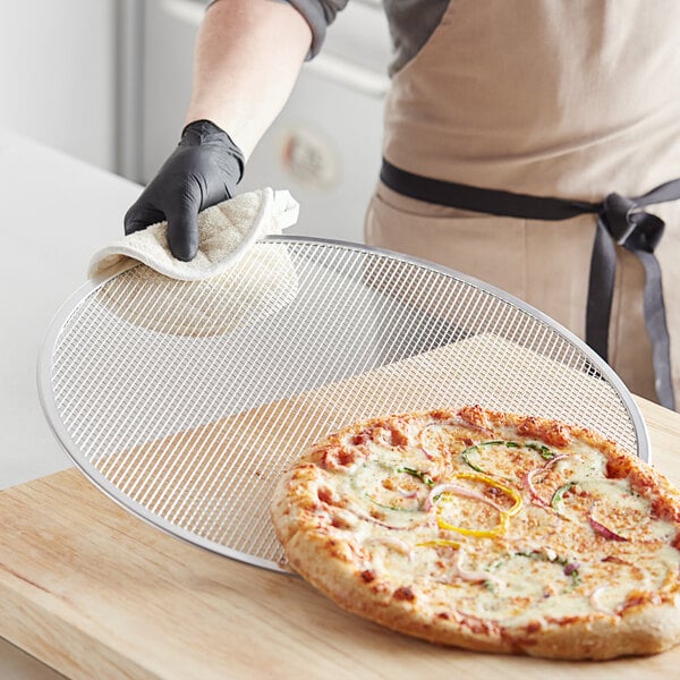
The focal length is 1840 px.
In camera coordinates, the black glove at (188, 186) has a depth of one hundred seventy-one centimetres.
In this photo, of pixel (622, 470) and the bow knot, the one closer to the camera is pixel (622, 470).
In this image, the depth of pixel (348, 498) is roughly one hundred forty-seven centimetres.
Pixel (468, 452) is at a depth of one hundred fifty-three centimetres.
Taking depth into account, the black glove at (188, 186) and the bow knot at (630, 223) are forty-nine centimetres apart.
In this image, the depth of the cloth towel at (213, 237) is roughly one hundred sixty-nine centimetres.
